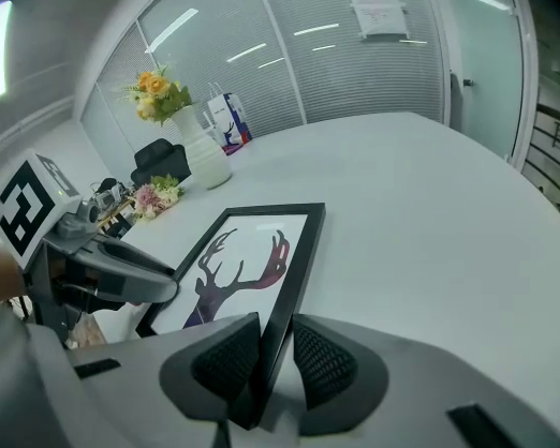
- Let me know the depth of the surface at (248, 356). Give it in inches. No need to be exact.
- 3 in.
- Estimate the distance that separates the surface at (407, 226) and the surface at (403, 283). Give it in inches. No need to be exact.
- 3 in.
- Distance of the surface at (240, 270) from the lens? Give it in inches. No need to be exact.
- 6 in.
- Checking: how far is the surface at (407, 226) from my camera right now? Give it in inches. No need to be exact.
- 6 in.
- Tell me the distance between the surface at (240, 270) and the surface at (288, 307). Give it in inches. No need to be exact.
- 2 in.
